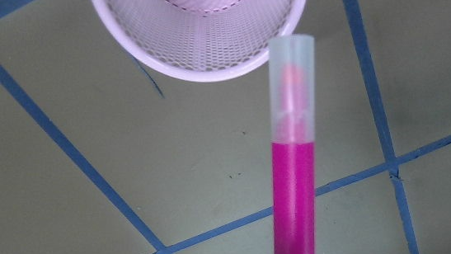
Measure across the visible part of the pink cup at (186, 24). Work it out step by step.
Physical size ≈ 8.2 cm
Edge pixels: (104, 24), (296, 24)
Apparent size = 296 - 104 = 192 px
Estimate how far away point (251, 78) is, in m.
0.289
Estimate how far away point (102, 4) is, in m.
0.155
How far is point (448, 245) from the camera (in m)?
0.449
